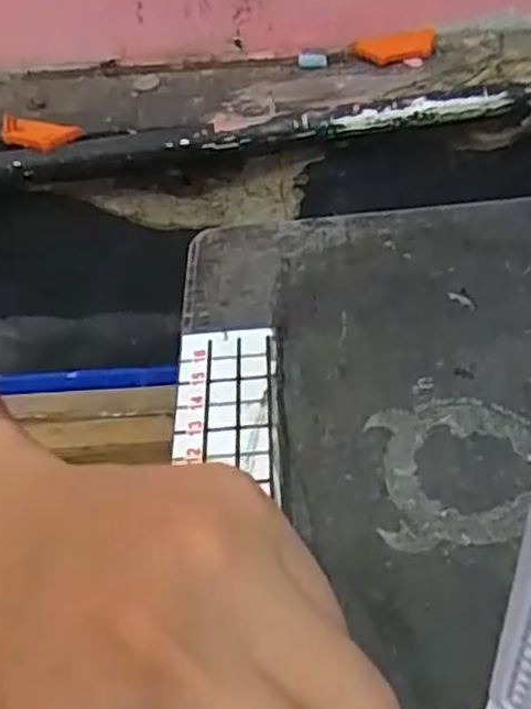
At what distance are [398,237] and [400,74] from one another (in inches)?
15.28

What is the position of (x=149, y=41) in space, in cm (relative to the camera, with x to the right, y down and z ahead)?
(-11.3, -30.4, 71.7)

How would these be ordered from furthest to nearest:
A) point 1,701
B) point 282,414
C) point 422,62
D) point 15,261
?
point 15,261 → point 422,62 → point 282,414 → point 1,701

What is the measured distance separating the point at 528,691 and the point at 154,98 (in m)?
0.61

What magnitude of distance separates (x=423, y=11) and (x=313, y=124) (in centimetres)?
36.7

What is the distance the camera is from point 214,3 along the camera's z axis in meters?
0.66

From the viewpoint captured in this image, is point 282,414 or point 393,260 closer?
point 282,414

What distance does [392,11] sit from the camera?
2.683ft

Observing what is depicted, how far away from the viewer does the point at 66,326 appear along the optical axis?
0.74 meters

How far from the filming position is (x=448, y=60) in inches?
24.66

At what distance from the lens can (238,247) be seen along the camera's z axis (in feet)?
0.97

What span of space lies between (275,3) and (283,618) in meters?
0.72

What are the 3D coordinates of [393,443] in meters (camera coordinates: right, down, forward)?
(0.038, 0.026, 0.223)

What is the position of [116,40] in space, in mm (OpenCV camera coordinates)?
(-151, -317, 747)

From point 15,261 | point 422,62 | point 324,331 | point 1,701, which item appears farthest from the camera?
point 15,261

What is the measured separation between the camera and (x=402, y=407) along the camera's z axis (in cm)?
23.1

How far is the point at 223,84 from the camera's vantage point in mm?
634

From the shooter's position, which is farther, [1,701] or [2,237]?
[2,237]

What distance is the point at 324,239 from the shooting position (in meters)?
0.29

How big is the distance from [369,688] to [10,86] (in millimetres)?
655

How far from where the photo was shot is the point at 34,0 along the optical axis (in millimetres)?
703

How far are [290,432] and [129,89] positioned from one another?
505 millimetres

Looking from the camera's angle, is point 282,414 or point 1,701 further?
point 282,414
